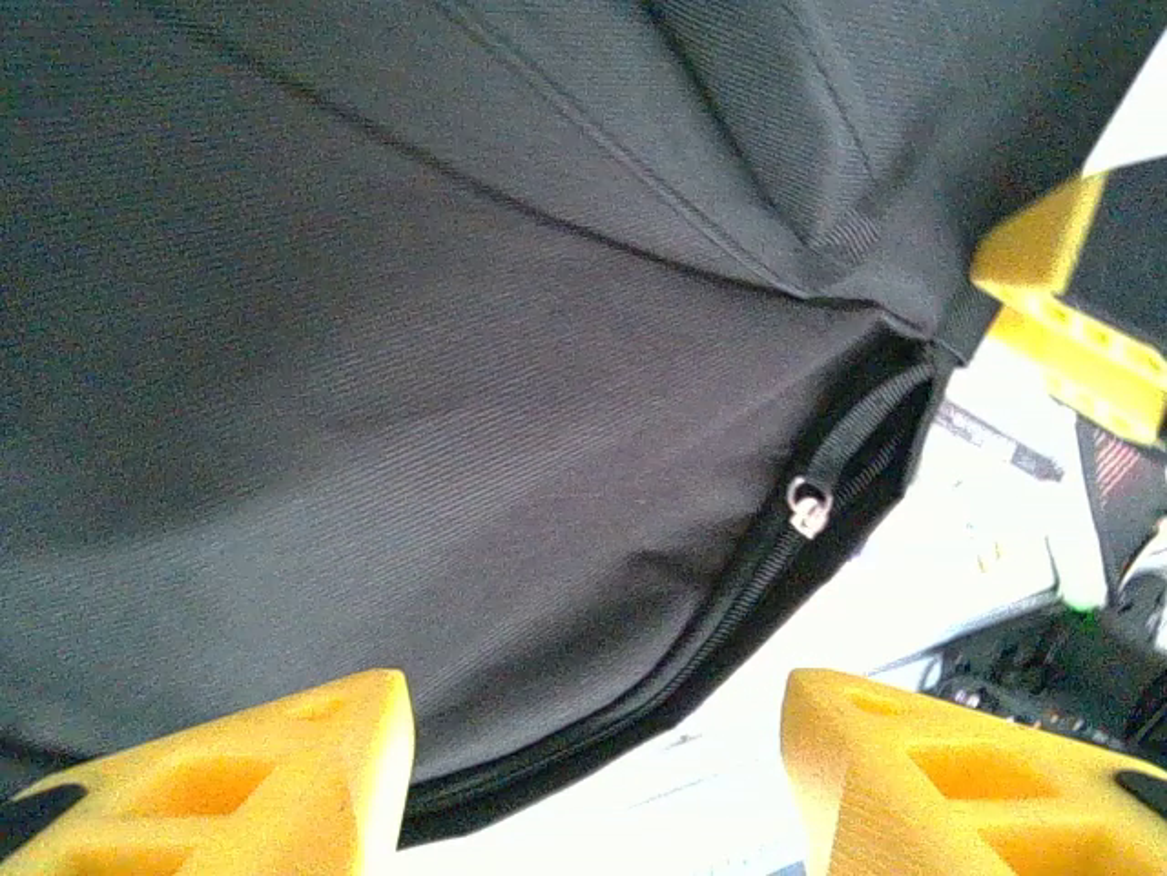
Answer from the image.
### How broad is the zip slider located at (808, 502)?
Just about 1.3 centimetres.

### distance camera the zip slider located at (808, 502)
The camera is 20.7 centimetres from the zip slider located at (808, 502).

